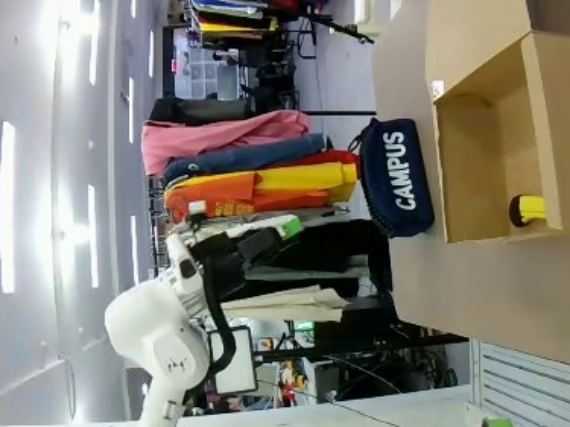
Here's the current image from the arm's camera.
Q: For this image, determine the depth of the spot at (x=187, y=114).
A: 2.25 metres
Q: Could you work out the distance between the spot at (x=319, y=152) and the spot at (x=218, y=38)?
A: 3.51 metres
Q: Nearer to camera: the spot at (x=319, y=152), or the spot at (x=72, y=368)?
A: The spot at (x=319, y=152)
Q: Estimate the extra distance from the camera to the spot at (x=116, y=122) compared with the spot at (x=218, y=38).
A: 1.01 metres
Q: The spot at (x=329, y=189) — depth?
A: 2.13 metres
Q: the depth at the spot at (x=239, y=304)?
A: 2.06 metres
